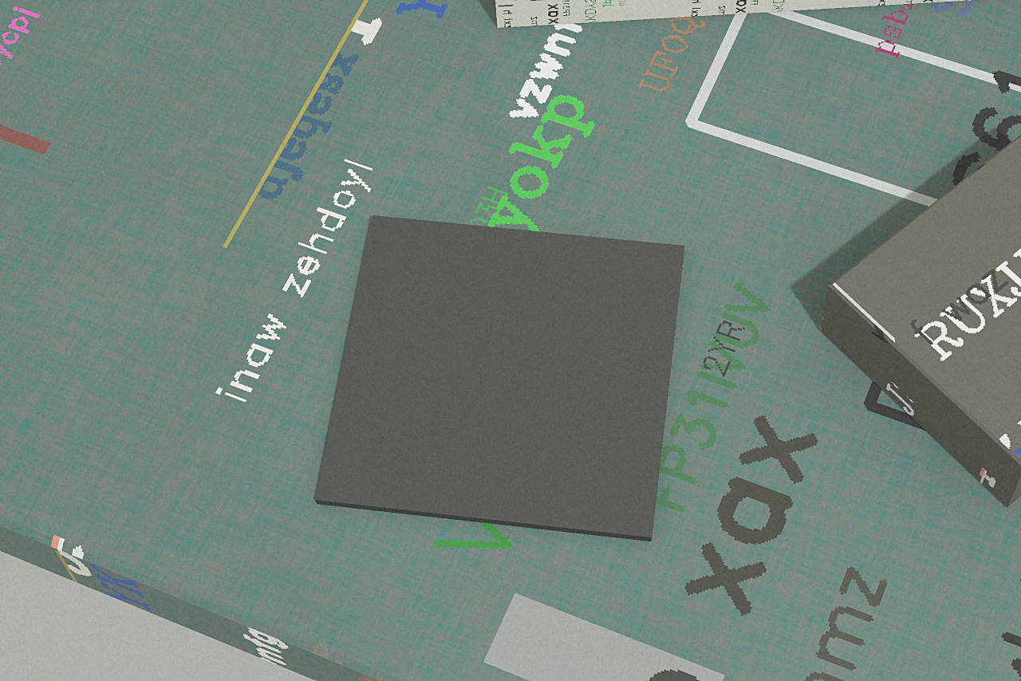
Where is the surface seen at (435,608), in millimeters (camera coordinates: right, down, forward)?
(-21, 74, 559)

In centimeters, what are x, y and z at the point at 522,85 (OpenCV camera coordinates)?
(0.4, -8.1, 64.2)

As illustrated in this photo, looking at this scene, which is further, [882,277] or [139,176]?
[139,176]

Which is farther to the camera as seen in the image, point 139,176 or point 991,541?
point 139,176

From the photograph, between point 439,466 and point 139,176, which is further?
point 139,176

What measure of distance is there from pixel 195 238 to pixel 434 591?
138 mm

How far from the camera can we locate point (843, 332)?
0.583m

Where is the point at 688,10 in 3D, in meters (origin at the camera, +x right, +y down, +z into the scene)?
(0.057, -0.106, 0.649)

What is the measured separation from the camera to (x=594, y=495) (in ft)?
1.871

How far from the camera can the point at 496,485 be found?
0.573 metres

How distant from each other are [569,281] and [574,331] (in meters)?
0.017

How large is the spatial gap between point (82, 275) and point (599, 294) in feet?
0.515

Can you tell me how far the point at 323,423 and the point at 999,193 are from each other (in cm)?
20.6

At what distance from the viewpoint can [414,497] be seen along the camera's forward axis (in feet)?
1.877

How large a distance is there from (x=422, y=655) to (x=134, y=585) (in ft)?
0.284

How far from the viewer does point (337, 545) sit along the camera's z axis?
56.9 centimetres

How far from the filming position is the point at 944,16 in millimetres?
648

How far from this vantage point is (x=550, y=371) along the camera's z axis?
59.0 centimetres

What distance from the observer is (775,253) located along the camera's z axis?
609 millimetres

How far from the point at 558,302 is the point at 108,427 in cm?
13.7

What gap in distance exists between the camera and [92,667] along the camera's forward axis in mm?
1535
